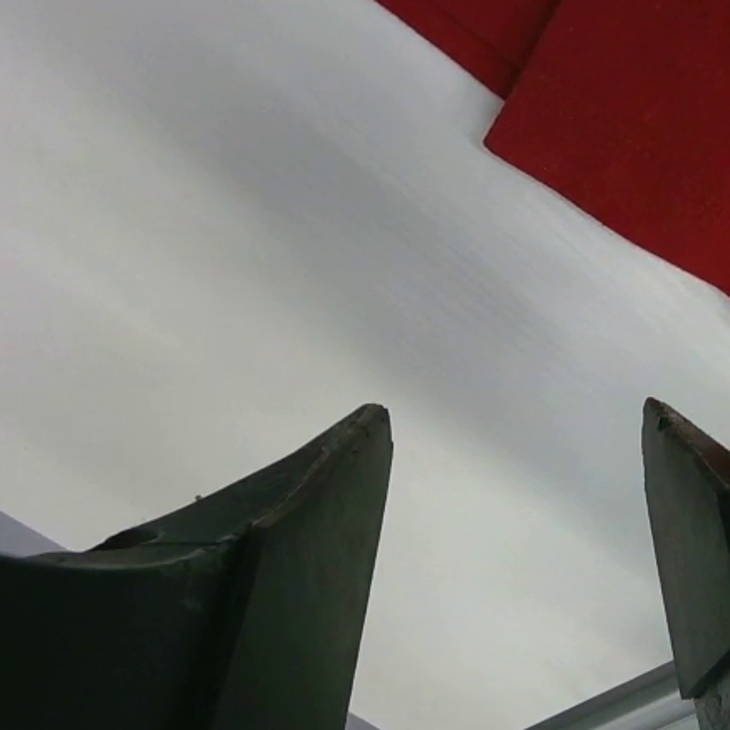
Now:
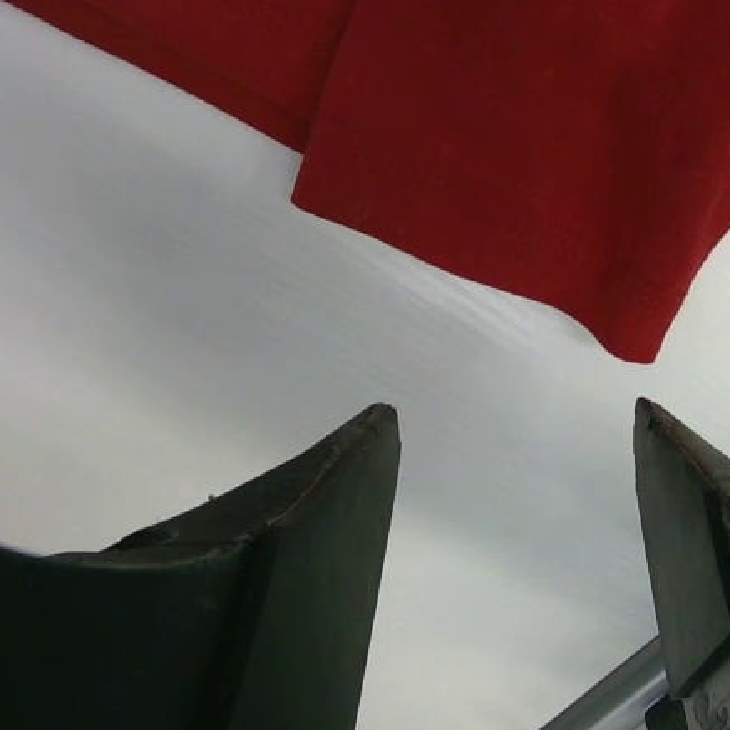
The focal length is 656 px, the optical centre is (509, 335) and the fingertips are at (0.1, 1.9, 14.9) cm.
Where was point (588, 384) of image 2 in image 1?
out of view
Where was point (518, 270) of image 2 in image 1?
[694, 246]
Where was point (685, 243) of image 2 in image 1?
out of view
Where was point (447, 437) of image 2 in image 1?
[574, 399]
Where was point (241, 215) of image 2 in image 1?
[428, 152]
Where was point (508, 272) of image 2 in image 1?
[683, 247]
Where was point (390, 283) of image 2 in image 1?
[559, 240]
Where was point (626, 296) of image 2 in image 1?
out of view
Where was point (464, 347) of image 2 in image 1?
[616, 314]
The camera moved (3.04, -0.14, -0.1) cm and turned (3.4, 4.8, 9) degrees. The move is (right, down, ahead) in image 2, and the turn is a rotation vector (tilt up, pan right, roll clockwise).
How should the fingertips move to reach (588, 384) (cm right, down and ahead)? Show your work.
Match in image 1: out of view, so can't triangulate
Estimated depth ≈ 21.6 cm
Right of the camera = (x − centre x) × depth ÷ focal length = (588 − 509) × 21.6 ÷ 656 = 2.6 cm
Down from the camera = (y − centre y) × depth ÷ focal length = (384 − 335) × 21.6 ÷ 656 = 1.6 cm
Offset = (right, down, depth) − fingertips = (2.6, 1.6, 21.6) − (0.1, 1.9, 14.9) = (2.5, -0.3, 6.7) cm
Would closing now pinch that exact spot? no
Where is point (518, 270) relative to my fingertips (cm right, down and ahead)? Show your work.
Match in image 1: (694, 246)
Lens distortion: small
Without the rotation = (694, 246) rotated by (-3.4, -4.8, -9) degrees = (622, 264)
Shift in x = 622 − 518 = 104 px
Pixels from centre = 622 − 509 = 113 px
Depth = (focal length × move right − pixels from centre × move ahead) ÷ shift = (656 × 3.04 − 113 × (-0.1)) ÷ 104 = (1994.24 − (-11.3)) ÷ 104 = 2005.54 ÷ 104 = 19.3 cm
Right of the camera = (x − centre x) × depth ÷ focal length = (518 − 509) × 19.3 ÷ 656 = 0.3 cm
Down from the camera = (y − centre y) × depth ÷ focal length = (270 − 335) × 19.3 ÷ 656 = -1.9 cm
Offset = (right, down, depth) − fingertips = (0.3, -1.9, 19.3) − (0.1, 1.9, 14.9) = (0.2, -3.8, 4.4) cm
Would closing now pinch that exact spot? no
